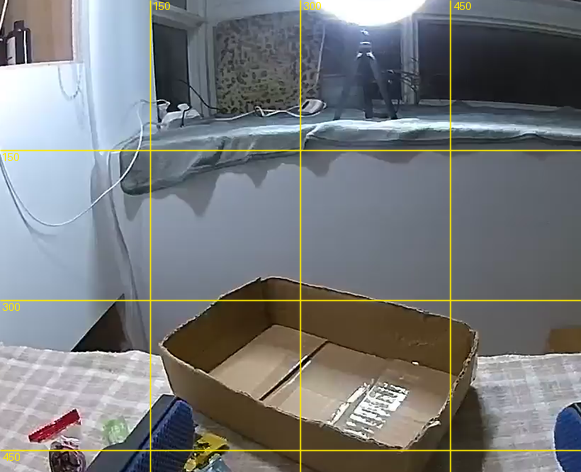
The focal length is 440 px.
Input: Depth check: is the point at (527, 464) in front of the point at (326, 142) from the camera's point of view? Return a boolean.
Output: True
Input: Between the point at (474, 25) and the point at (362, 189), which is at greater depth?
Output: The point at (474, 25).
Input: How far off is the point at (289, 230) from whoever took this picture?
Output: 846 mm.
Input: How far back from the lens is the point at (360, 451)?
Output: 259 mm.
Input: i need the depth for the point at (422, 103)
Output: 1395 mm.
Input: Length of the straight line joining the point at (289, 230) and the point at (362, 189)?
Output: 161 mm.
